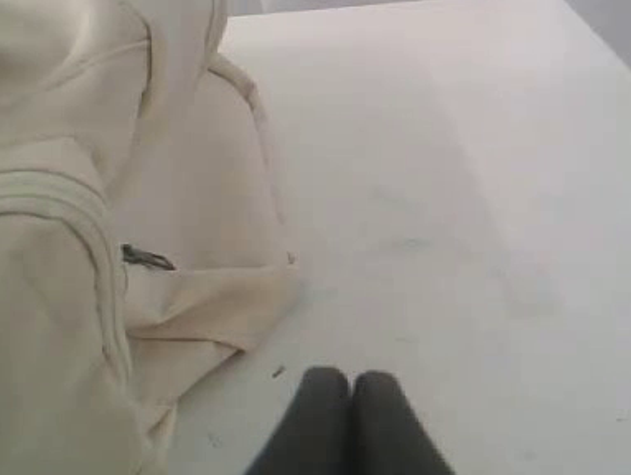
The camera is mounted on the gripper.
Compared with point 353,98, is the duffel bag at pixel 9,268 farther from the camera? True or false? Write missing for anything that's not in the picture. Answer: False
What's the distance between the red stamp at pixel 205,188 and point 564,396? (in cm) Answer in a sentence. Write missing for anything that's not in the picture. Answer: missing
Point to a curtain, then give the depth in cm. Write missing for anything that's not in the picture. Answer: missing
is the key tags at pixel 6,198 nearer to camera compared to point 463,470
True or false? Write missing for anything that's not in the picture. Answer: missing
